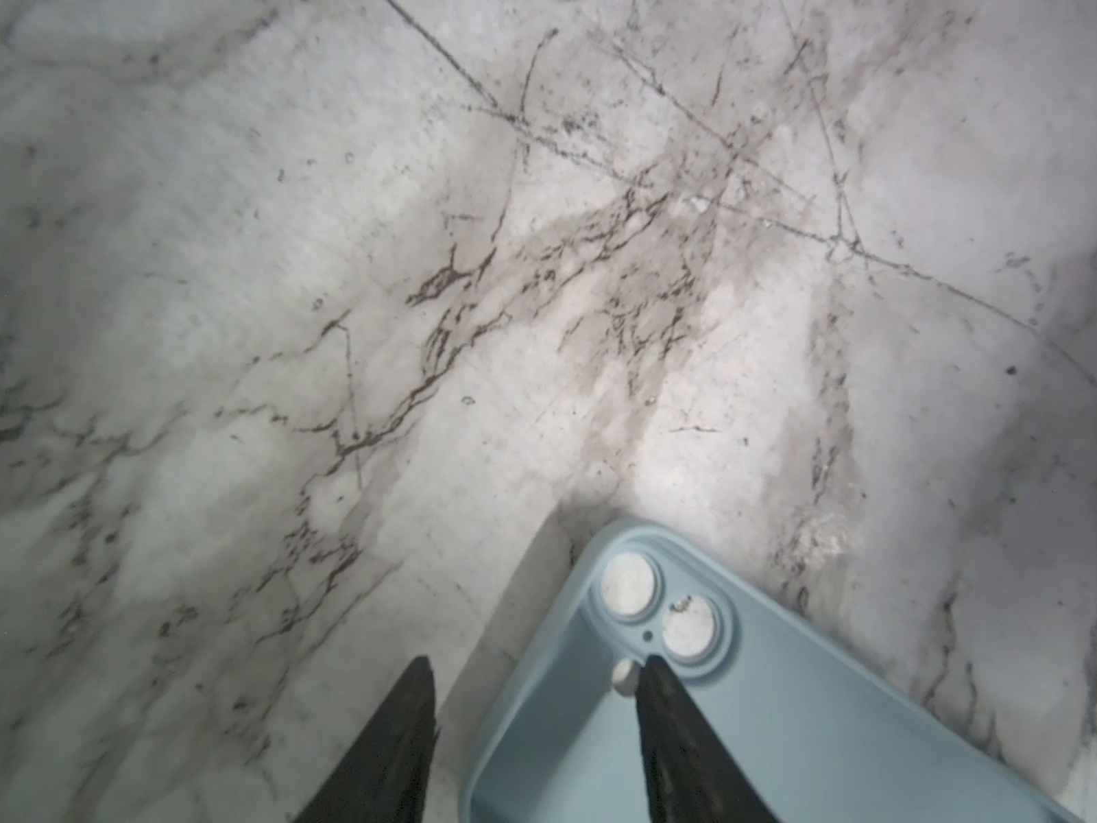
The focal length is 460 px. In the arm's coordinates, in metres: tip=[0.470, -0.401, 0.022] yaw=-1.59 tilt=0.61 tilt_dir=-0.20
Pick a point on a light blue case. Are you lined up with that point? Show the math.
Light blue case: pixel (840, 752)
Where the gripper would land, going straight down: (525, 681)
Error right in the picture ≈ 0.078 m
Error up in the picture ≈ -0.022 m
Picture right, in the arm's axes = (cos(yaw), sin(yaw)) = (cos(-1.59), sin(-1.59)) = (-0.019, -1.000)
Picture up, in the arm's axes = (-sin(yaw), cos(yaw)) = (1.000, -0.019)
Move = error right × picture right + error up × picture up = 0.078 × (-0.019, -1.000) + (-0.022) × (1.000, -0.019) = (-0.023, -0.078) m
New position = tip + move = (0.470, -0.401) + (-0.023, -0.078) = (0.447, -0.479) m
Length of the move = √((-0.023)² + (-0.078)²) = 0.081 m
Lined up (within 0.02 m)? 0.081 ≥ 0.02, so no
